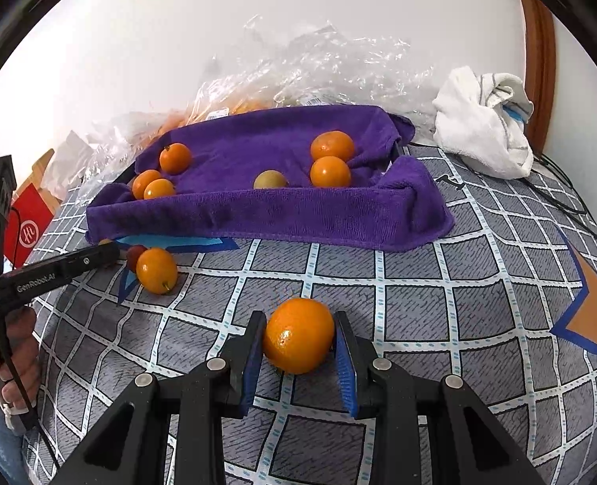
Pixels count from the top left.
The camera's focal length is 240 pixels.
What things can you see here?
There are orange fruits, a purple towel, a white cloth, clear plastic bags, a patterned table covering, black gripper jaws, cables and part of a person's hand.
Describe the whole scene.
A black gripper holds an orange fruit over a table with a grey and white grid-patterned covering. Behind it, more small fruits rest on a purple towel, with clear plastic bags and a white cloth further back. A hand and another black device are at the left edge.
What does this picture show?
It shows a black gripper with an orange fruit between its jaws, in front of a purple towel with more fruit on it.
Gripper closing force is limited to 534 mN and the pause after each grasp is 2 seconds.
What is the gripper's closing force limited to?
The closing force is limited to 534 mN.
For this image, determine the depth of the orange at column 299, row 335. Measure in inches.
Roughly 3.8 inches
